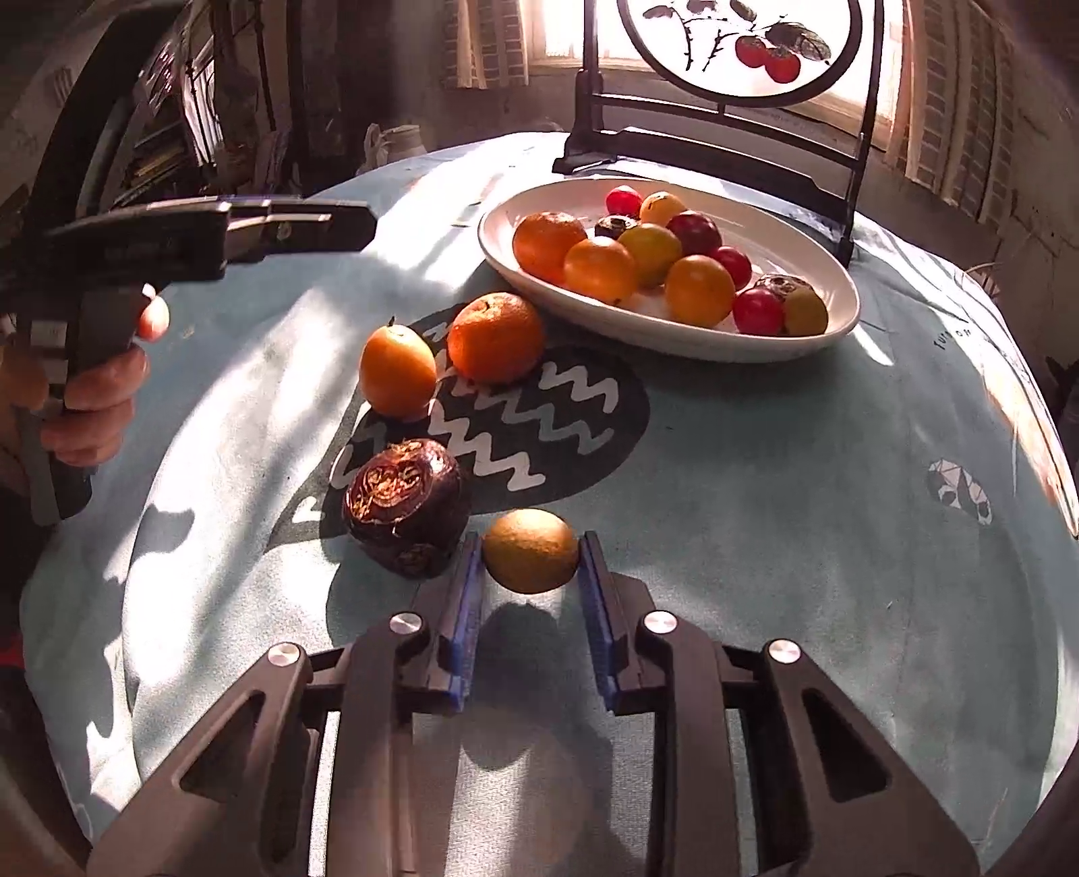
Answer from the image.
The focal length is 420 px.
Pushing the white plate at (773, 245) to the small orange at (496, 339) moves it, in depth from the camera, closer
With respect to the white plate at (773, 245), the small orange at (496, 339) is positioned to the left in the frame.
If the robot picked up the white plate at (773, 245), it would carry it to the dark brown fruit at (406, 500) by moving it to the left in the frame.
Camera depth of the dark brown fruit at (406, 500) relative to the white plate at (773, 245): closer.
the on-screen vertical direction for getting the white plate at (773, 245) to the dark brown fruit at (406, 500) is down
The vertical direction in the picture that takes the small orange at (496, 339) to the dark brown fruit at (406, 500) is down.
